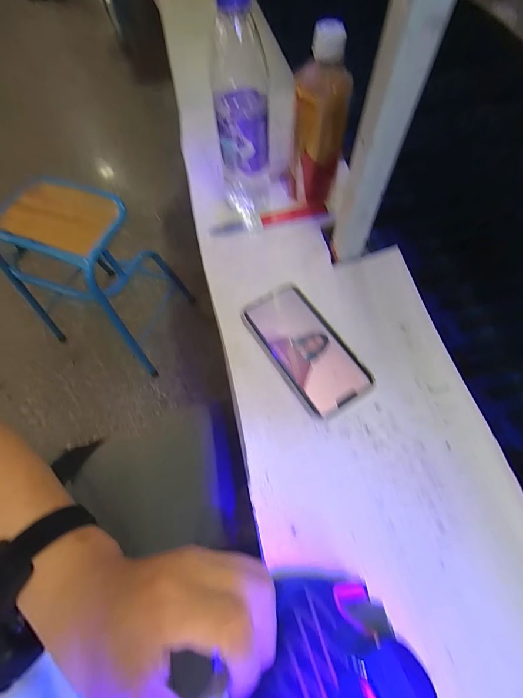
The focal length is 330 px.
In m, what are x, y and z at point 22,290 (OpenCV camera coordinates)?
(-0.759, -0.186, 1.043)

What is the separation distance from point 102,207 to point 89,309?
409 millimetres

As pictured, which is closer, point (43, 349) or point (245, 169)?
point (245, 169)

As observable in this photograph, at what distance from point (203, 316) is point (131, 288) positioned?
31.9cm

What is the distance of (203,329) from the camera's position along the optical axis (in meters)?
1.135

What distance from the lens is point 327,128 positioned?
40.2 cm

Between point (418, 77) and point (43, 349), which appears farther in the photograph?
point (43, 349)

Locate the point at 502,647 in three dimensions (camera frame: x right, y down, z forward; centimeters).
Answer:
(20.7, 25.5, 28.2)

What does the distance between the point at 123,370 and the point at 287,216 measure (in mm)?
910

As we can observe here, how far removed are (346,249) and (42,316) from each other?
1101 mm

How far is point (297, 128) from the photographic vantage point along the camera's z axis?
0.394 m

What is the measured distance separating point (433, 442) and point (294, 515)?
16.1 centimetres

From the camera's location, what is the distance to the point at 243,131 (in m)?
0.378

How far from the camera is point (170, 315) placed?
1170mm

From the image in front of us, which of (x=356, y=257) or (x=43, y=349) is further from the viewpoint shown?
(x=43, y=349)

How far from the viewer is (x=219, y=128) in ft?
1.228

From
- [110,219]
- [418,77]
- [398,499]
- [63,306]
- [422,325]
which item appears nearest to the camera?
[418,77]

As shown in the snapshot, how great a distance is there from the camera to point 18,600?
0.204m

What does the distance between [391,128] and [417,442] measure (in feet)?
0.977

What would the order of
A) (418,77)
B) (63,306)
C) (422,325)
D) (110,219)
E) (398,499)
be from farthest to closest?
(63,306) > (110,219) > (422,325) > (398,499) > (418,77)

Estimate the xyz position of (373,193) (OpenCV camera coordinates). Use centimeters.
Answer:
(12.1, -16.7, 35.5)

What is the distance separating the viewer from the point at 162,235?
138.5 cm

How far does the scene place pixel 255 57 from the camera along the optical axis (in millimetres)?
394
